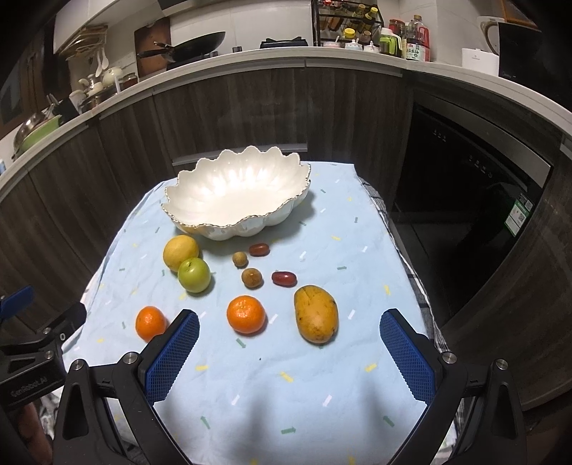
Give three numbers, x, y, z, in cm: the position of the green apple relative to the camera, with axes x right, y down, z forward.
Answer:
(-12.6, 3.5, 27.0)
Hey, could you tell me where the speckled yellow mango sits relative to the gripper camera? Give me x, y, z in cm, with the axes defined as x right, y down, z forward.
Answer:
(3.0, 6.7, 23.2)
